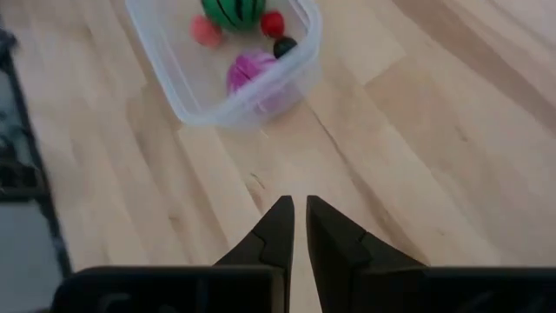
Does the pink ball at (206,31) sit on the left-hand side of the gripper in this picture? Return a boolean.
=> True
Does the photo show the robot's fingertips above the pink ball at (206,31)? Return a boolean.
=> False.
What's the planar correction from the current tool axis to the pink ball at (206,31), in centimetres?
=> Left: 8.4 centimetres; up: 7.6 centimetres.
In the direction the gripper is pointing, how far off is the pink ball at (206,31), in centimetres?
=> ~21.9 centimetres.
